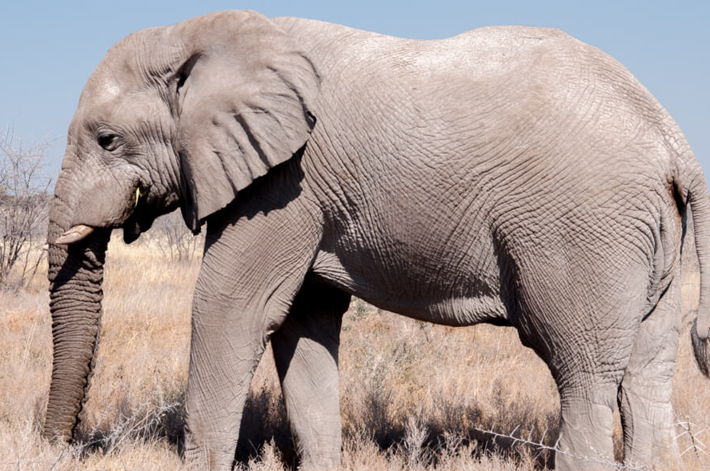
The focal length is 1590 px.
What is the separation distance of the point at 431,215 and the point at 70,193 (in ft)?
6.89

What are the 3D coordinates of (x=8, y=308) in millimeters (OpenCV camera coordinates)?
(-3779, 794, 17298)

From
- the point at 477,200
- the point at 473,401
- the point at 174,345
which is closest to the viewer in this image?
the point at 477,200

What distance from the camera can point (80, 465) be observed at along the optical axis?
26.5 ft

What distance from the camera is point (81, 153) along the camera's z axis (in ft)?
28.1

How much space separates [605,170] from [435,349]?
7.97 m

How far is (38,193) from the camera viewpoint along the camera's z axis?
21358 mm

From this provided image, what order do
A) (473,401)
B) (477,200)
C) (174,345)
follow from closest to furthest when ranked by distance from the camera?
(477,200) → (473,401) → (174,345)

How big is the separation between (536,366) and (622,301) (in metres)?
6.91

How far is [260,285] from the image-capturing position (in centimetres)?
811

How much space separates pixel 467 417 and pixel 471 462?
273cm

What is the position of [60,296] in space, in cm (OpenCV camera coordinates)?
(-163, 34, 877)

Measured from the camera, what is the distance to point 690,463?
28.4ft

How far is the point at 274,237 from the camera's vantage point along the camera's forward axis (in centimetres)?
805

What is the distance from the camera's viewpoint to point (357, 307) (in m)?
17.7

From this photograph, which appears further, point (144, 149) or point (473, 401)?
point (473, 401)

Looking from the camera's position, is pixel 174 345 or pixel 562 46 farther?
pixel 174 345

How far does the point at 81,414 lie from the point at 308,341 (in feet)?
5.00

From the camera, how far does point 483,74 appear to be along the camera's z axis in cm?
764

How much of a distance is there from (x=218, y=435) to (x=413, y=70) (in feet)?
7.36

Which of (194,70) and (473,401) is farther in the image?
(473,401)

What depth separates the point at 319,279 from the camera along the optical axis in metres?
8.72

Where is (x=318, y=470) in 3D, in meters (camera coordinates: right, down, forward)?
(-0.21, 1.40, 9.40)
